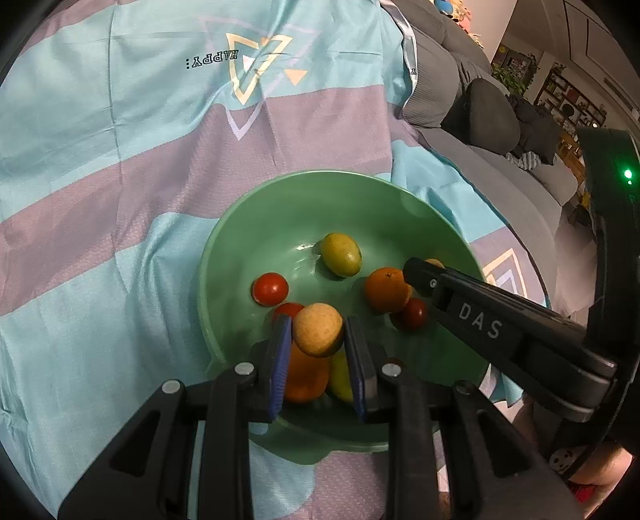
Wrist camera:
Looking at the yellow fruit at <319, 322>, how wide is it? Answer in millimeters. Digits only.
23

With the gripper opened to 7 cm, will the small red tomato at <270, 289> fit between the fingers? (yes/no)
yes

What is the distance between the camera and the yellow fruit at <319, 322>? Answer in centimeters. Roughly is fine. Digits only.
11

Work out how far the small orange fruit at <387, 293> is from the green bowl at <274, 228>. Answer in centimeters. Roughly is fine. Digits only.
11

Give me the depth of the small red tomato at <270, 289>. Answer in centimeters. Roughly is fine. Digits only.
19

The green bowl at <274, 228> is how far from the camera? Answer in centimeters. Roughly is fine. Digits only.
20

